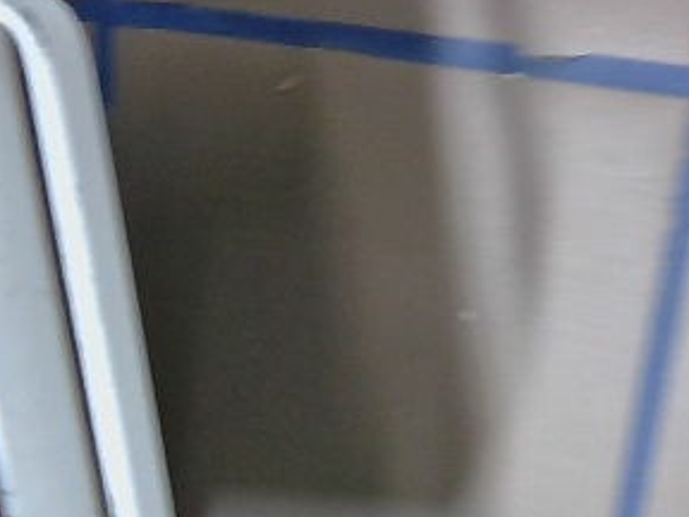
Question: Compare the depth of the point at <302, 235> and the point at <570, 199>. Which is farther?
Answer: the point at <302, 235>

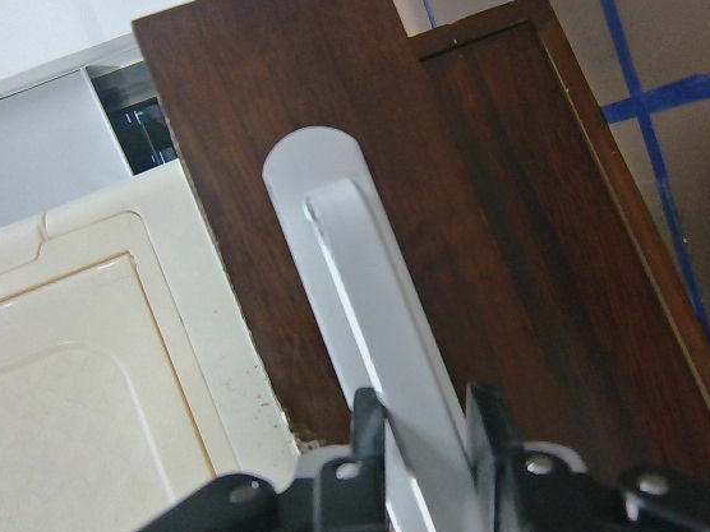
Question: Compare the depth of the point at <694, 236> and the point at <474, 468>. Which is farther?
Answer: the point at <694, 236>

